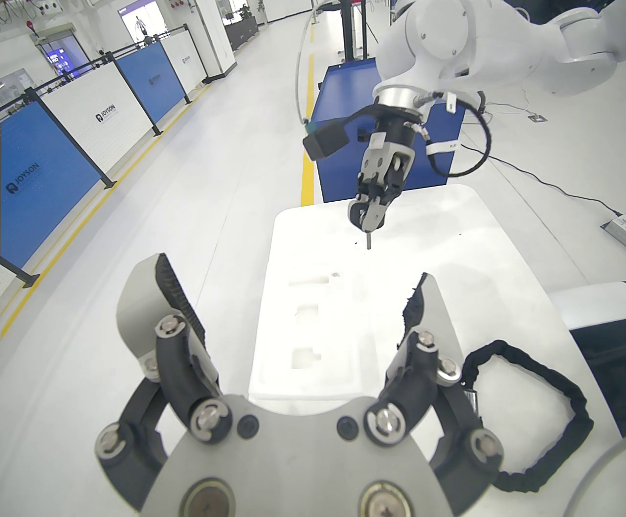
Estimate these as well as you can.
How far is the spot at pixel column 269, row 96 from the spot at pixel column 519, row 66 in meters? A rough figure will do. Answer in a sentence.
The spot at pixel column 269, row 96 and the spot at pixel column 519, row 66 are 4.1 meters apart.

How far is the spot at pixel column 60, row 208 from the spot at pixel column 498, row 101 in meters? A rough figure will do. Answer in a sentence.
The spot at pixel column 60, row 208 and the spot at pixel column 498, row 101 are 4.7 meters apart.

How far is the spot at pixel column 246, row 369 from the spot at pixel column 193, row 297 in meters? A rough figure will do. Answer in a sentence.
The spot at pixel column 246, row 369 and the spot at pixel column 193, row 297 are 0.6 meters apart.

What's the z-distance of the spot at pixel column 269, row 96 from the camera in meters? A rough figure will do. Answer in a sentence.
From the look of it, the spot at pixel column 269, row 96 is 3.6 meters from the camera.

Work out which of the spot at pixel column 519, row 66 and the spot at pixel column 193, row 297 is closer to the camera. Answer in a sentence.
The spot at pixel column 519, row 66 and the spot at pixel column 193, row 297 differ in depth, and the closer of them is the spot at pixel column 519, row 66.

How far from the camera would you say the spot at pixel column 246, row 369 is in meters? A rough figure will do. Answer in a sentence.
The scene depth at the spot at pixel column 246, row 369 is 1.1 meters.

